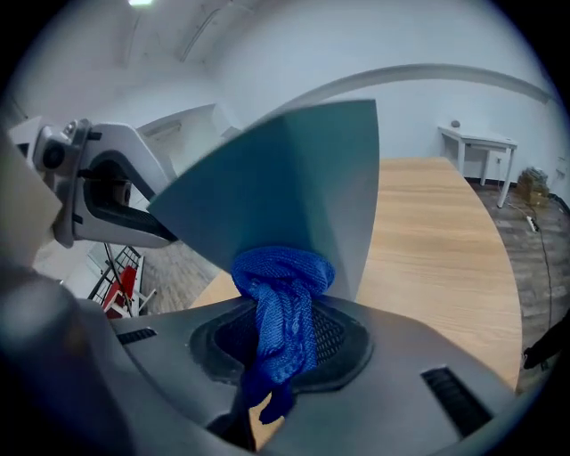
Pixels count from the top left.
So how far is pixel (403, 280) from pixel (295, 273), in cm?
27.2 centimeters.

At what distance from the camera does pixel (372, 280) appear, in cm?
23.9 centimeters.

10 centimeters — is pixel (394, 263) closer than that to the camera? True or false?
False.

